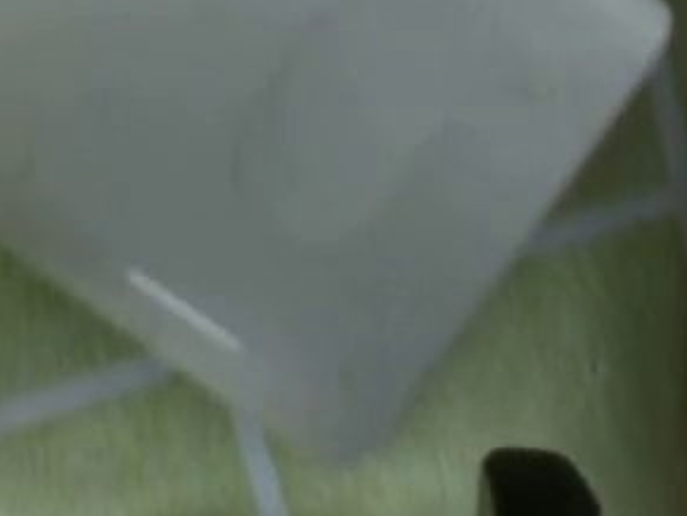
1. Of the two, the white square block at (x=242, y=112) and the spot at (x=456, y=479), which one is farther back?
spot at (x=456, y=479)
2. Tell me which of the spot at (x=95, y=95) and the spot at (x=183, y=417) sits nearer to the lens.
spot at (x=95, y=95)
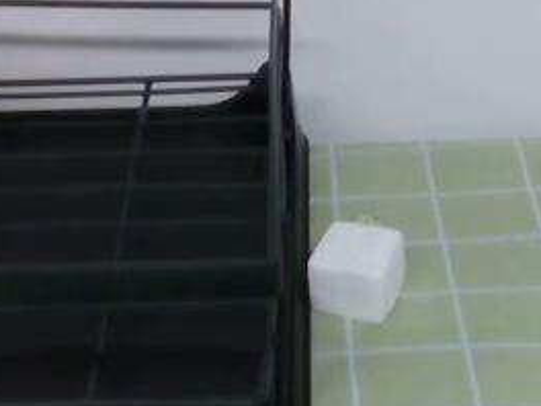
3. Of the two, the white cube at (x=355, y=269) and the spot at (x=367, y=165), which one is farther back?
spot at (x=367, y=165)
4. Tell me which of the spot at (x=255, y=208) and the spot at (x=425, y=48) sits nearer to the lens.
spot at (x=255, y=208)
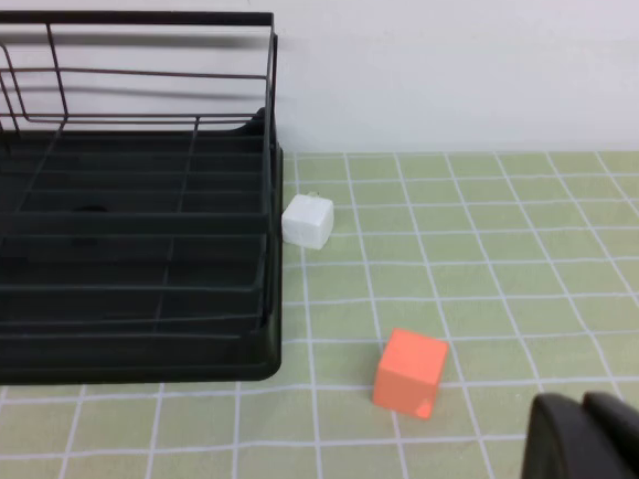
5. Of the two, the orange cube at (x=411, y=372) and the spot at (x=336, y=146), which one is farther back?
spot at (x=336, y=146)
6. Tell me which of the spot at (x=416, y=294) and the spot at (x=329, y=53) sits nearer to the lens.
spot at (x=416, y=294)
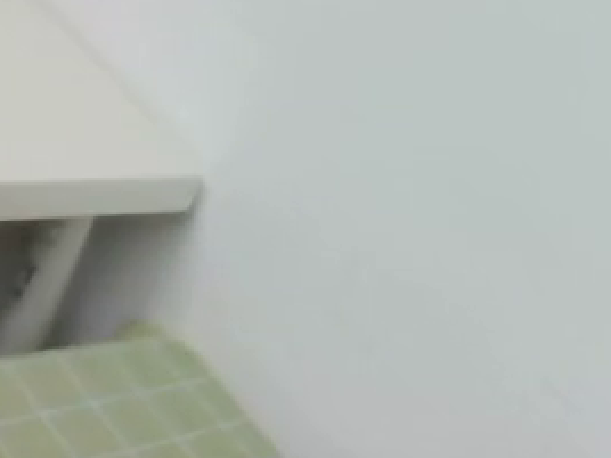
7. Of the two, the spot at (x=409, y=299) and the spot at (x=204, y=71), which one is farther back?
spot at (x=204, y=71)
8. Tell me which of the spot at (x=60, y=69) and the spot at (x=561, y=450) sits nearer to the lens.
spot at (x=561, y=450)
